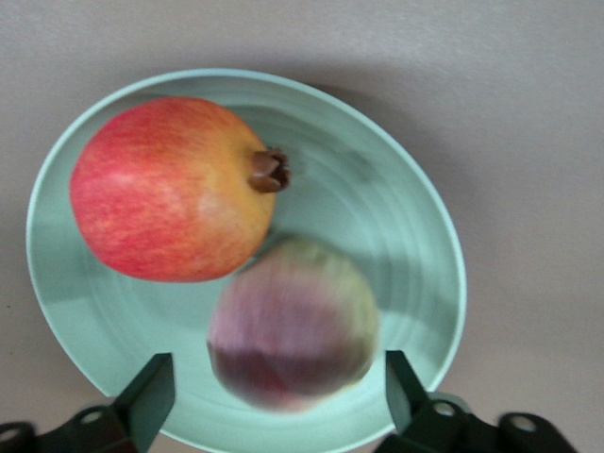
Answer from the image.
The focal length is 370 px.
### which is nearer, the red-orange fruit @ (171, 188) or the plate @ (396, 216)
The red-orange fruit.

### How wide must the gripper open to fit around the red-orange fruit @ (171, 188)? No need to be exact. Write numbers in words.
Eight centimetres.

### Give the depth of the blurred yellow-green fruit @ (293, 326) relative to the camera. No need to be exact. Write numbers in words.
Fourteen centimetres.

